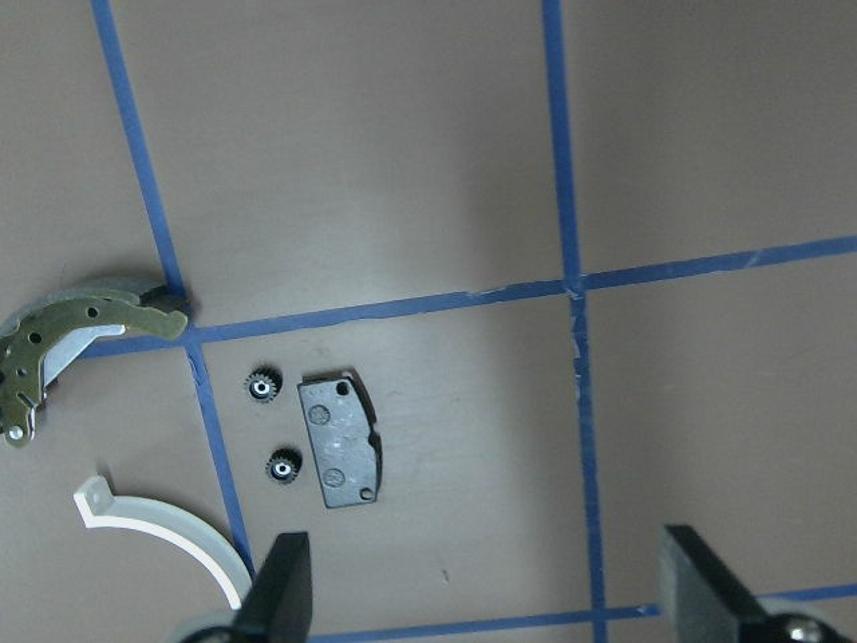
Q1. How far forward of the tool tip is the olive-green curved brake shoe, along the tool axis? Answer in inches. Round it. Answer in JSON.
A1. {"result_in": 8}

Q2. How far forward of the tool tip is the small toothed bearing gear at pixel (263,385), along the tool axis? Answer in inches. Round it. Answer in JSON.
A2. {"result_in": 9}

Q3. Is the gripper more to the left than the olive-green curved brake shoe is? Answer in JSON.
A3. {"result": false}

Q4. I'd like to know the vertical offset, gripper frame, from my fingers' line to the olive-green curved brake shoe. Answer in inches. Round it. Answer in JSON. Positive means down.
A4. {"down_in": -1}

Q5. What's the lateral misalignment of the small toothed bearing gear at pixel (263,385) relative to the jaws? Answer in inches. Round it. Answer in JSON. Positive means left.
A5. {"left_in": 5}

